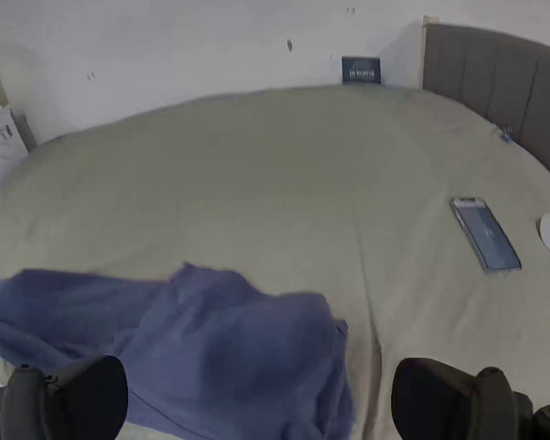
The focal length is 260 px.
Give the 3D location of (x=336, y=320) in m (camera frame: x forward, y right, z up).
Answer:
(0.247, 0.063, -0.101)

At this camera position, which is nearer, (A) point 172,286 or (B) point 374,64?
(A) point 172,286

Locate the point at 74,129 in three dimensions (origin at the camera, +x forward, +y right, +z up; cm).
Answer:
(114.5, -113.5, 54.3)

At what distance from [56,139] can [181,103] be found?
84.2 cm

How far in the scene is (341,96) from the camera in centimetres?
82.7

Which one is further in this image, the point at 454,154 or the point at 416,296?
the point at 454,154

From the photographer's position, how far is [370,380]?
197mm

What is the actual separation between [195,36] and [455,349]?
50.96 inches

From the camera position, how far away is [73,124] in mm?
1125

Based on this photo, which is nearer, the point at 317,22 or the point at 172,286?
the point at 172,286

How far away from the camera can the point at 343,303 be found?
26.2cm

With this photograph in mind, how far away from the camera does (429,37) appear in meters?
0.762

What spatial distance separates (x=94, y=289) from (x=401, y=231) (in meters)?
0.427

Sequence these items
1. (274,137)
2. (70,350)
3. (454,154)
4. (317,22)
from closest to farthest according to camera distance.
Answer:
1. (70,350)
2. (454,154)
3. (274,137)
4. (317,22)

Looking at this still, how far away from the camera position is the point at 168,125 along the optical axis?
0.792m

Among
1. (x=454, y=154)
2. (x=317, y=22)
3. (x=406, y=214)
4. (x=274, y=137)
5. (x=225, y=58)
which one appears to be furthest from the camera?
(x=225, y=58)

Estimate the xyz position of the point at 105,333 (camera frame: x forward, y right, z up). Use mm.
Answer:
(242, -199, -130)

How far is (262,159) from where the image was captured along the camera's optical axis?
1.649 ft

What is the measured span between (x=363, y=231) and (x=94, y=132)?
4.035 ft

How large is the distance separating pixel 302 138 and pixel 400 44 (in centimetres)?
89.4

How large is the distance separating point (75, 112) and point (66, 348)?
1.434 meters

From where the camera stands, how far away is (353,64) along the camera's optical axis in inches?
39.92

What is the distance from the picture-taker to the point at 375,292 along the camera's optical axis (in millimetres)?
267
